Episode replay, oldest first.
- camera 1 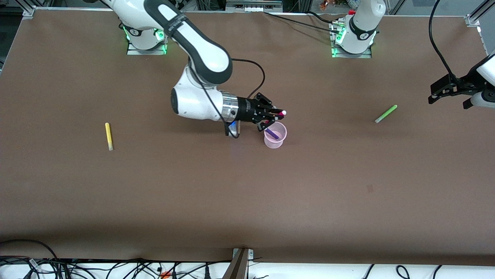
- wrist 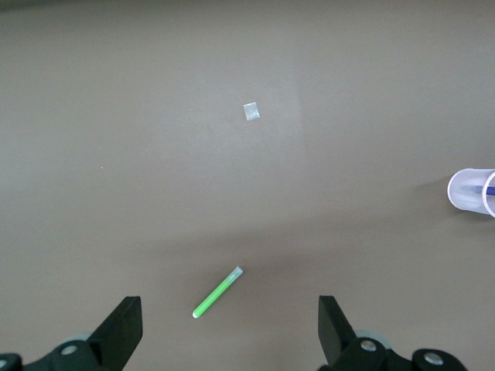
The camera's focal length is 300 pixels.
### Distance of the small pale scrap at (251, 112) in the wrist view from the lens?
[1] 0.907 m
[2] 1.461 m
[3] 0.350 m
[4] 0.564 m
4

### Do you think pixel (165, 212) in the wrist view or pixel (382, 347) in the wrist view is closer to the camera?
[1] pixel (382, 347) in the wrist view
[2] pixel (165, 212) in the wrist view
1

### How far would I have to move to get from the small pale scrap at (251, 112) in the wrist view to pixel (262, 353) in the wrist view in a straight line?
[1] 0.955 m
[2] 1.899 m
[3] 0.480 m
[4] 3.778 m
3

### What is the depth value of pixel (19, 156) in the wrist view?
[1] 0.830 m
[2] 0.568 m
2

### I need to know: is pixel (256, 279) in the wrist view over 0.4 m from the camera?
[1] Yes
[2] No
1

